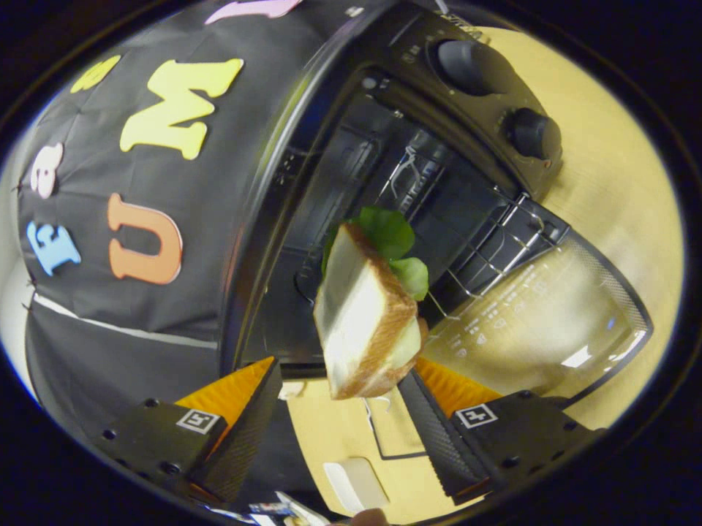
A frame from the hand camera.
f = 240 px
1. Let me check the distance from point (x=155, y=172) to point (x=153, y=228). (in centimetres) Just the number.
18.0
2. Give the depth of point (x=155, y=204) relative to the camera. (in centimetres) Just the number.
44.3
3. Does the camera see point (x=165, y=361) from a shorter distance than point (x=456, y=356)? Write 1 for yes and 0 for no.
0
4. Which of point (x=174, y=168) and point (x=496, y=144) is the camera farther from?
point (x=174, y=168)
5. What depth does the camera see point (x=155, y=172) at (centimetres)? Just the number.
40.1
